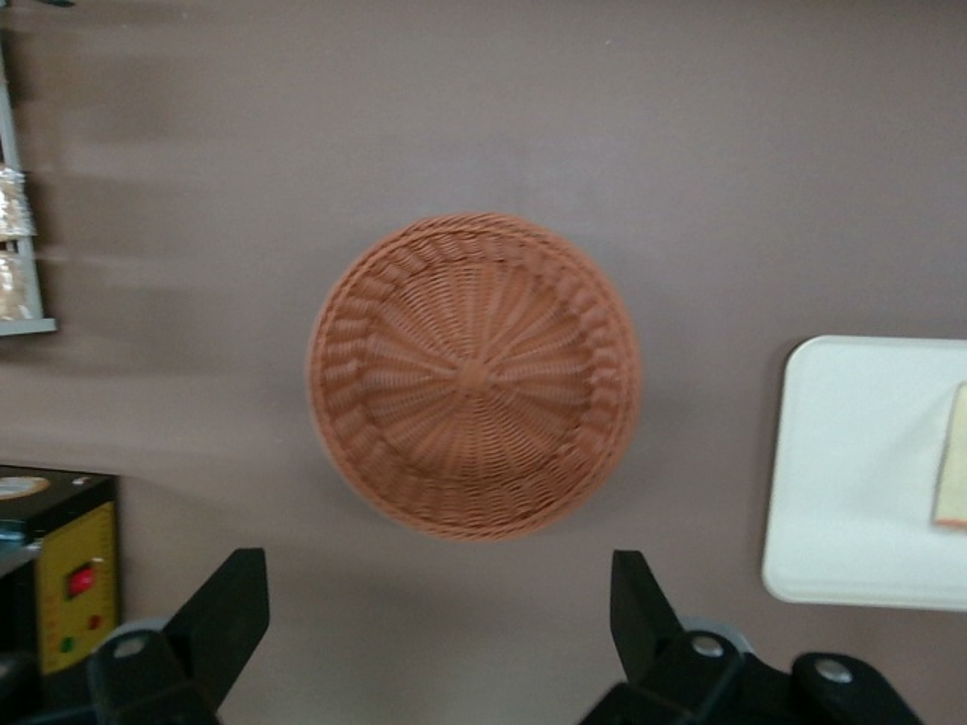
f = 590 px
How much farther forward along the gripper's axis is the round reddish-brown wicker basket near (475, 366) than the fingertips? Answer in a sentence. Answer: In the gripper's forward direction, the gap from the tips to the round reddish-brown wicker basket near (475, 366) measures 40.0 cm.
